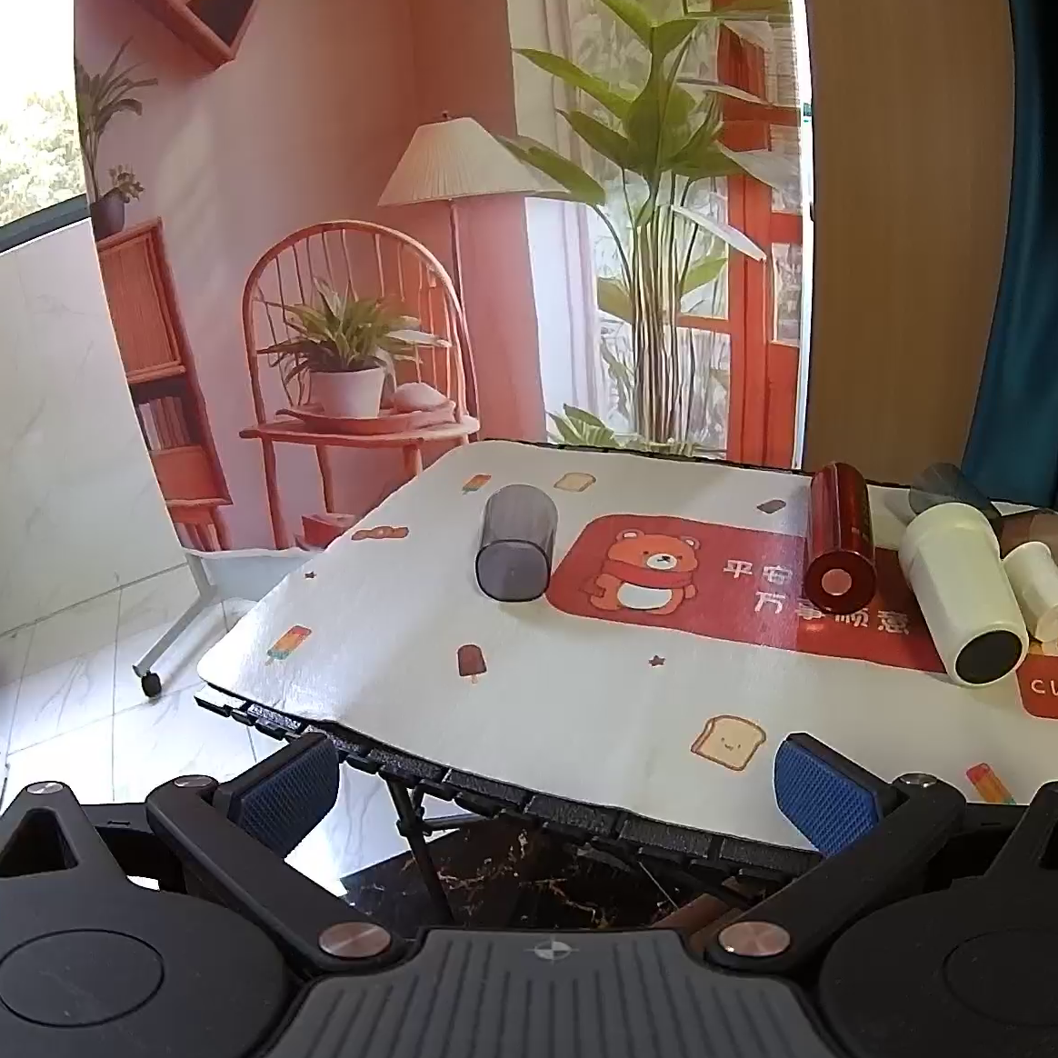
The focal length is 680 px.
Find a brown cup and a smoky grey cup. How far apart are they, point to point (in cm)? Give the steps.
Brown cup: pixel (1036, 527), depth ≈ 50.2 cm
Smoky grey cup: pixel (514, 544), depth ≈ 54.1 cm
Offset in the image plane ≈ 46.7 cm
Depth offset = 54.1 - 50.2 = 3.9 cm
Straight-line distance = √(offset in the image plane² + depth offset²) = √(46.7² + 3.9²) = 46.9 cm
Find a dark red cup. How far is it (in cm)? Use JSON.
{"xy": [837, 534], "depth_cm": 53.0}
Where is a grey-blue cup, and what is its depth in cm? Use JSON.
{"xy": [941, 485], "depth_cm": 59.2}
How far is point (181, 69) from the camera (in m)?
0.744
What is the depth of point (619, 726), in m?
0.447
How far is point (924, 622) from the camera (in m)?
0.508
